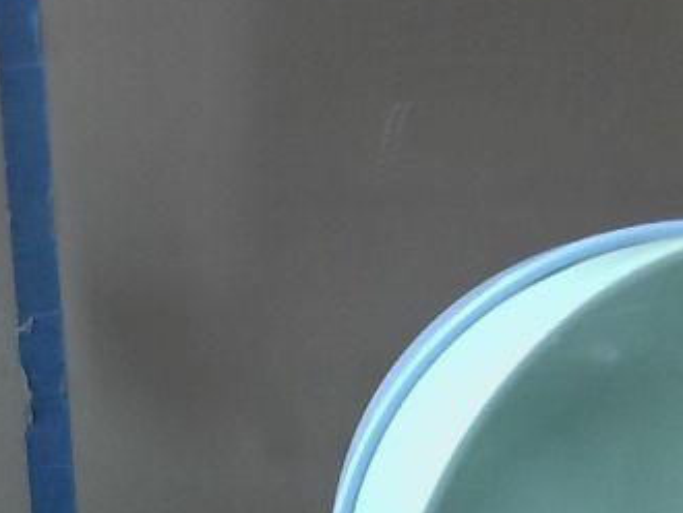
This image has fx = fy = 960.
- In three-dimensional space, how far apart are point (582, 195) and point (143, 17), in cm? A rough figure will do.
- I'd say 11 centimeters.
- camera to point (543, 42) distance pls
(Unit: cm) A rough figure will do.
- Its depth is about 23 centimeters.
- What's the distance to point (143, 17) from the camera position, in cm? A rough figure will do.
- Close to 21 centimeters.
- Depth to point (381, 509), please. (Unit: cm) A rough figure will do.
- Point (381, 509) sits about 17 centimeters away.
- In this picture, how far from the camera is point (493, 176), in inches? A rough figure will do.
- About 9 inches from the camera.
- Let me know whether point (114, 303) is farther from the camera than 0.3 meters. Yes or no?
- no
